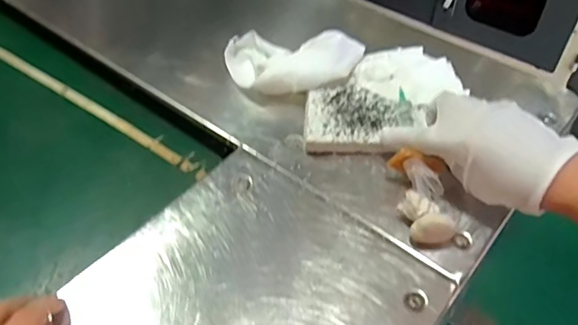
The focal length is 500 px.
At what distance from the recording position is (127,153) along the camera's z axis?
1.747 ft

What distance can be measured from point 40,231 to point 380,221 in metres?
0.312

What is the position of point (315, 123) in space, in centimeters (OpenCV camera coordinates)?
(2.5, -3.8, 48.7)

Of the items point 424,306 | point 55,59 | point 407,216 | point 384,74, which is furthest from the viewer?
point 55,59

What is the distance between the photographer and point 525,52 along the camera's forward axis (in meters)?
1.608

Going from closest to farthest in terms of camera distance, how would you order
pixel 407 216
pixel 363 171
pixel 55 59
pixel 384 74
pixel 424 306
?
pixel 424 306, pixel 407 216, pixel 363 171, pixel 384 74, pixel 55 59

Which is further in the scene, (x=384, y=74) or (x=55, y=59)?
(x=55, y=59)

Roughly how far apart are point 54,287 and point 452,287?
0.329 meters

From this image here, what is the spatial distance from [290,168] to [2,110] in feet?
1.161

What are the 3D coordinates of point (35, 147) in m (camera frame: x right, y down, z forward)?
(-0.270, -0.016, 0.535)

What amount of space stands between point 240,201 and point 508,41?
1.448 metres

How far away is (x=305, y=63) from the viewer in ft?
1.683

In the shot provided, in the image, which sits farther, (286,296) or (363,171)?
(363,171)

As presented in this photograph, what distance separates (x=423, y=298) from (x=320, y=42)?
11.02 inches

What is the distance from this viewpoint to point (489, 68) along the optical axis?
0.553 meters

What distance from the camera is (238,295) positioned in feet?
1.277

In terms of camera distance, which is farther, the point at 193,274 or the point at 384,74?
the point at 384,74

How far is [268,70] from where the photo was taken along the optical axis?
20.52 inches

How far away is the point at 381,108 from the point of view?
50.6cm

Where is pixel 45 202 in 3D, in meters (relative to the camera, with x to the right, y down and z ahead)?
(-0.236, 0.039, 0.487)

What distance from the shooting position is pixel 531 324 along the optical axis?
3.583ft

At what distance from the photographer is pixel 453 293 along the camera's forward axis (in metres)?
0.386

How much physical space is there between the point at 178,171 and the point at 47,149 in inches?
5.73
